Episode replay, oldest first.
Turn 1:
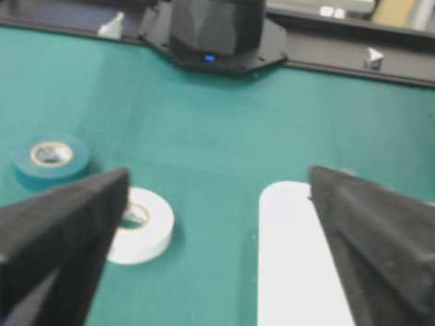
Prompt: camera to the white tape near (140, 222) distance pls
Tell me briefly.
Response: The white tape near (140, 222) sits about 52.6 cm away.

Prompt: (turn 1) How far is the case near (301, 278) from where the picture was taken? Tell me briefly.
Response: Looks like 50.5 cm.

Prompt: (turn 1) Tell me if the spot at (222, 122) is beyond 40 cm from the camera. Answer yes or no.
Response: Yes.

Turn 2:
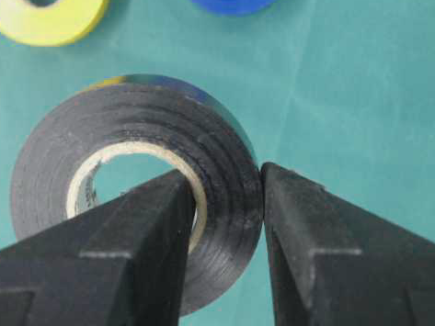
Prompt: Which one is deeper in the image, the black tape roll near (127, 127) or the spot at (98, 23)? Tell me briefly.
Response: Probably the spot at (98, 23).

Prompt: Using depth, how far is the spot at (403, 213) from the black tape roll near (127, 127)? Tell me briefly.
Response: Around 26.1 cm, point to point.

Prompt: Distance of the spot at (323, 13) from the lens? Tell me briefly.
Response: Its depth is about 34.4 cm.

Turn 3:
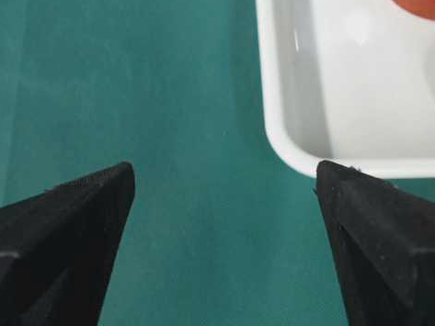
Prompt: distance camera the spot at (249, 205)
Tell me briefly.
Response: Somewhere near 32.2 cm.

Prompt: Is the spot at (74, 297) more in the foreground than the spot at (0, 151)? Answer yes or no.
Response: Yes.

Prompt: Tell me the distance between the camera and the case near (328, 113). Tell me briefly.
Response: It's 34.8 cm away.

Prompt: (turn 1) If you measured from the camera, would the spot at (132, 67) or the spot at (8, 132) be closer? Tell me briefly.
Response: Pretty sure it's the spot at (8, 132).

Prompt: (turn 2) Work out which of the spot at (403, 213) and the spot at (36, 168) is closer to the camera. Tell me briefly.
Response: The spot at (36, 168), by the look of it.

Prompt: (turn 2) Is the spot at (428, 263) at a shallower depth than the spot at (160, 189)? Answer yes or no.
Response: Yes.

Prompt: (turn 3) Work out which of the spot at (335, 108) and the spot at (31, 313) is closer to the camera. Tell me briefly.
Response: The spot at (31, 313) is in front.

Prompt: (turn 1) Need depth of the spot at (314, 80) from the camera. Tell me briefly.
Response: About 80.0 cm from the camera.

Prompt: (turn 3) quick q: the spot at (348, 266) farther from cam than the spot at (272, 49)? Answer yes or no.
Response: No.

